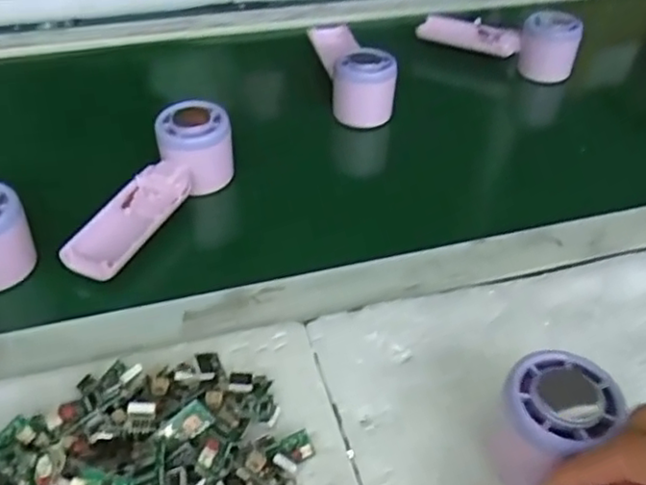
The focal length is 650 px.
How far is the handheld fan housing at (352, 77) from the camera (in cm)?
63.7
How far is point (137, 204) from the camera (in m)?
0.451
